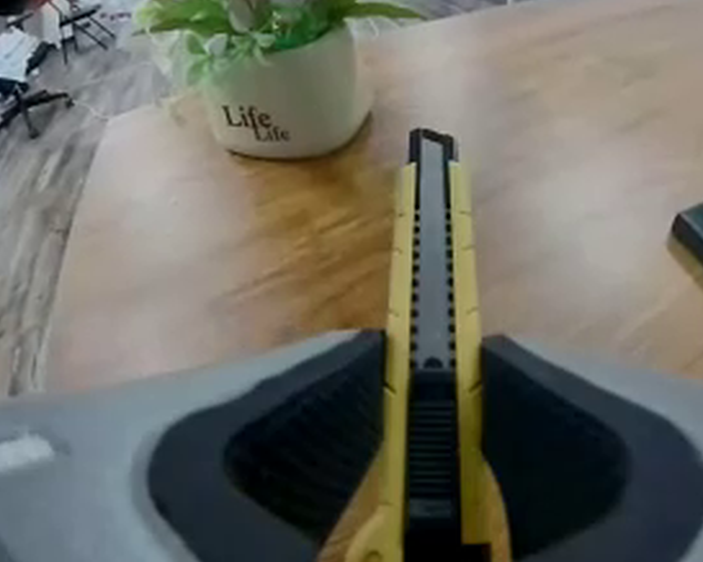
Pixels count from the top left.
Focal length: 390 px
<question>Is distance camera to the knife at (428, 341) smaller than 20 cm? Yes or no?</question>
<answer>Yes</answer>
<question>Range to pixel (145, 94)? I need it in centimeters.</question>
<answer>232.1 cm.</answer>
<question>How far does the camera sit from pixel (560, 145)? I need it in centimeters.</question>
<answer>Its depth is about 22.4 cm.</answer>
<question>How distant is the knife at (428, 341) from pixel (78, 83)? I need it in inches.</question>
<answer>Estimated: 153.1 in.</answer>
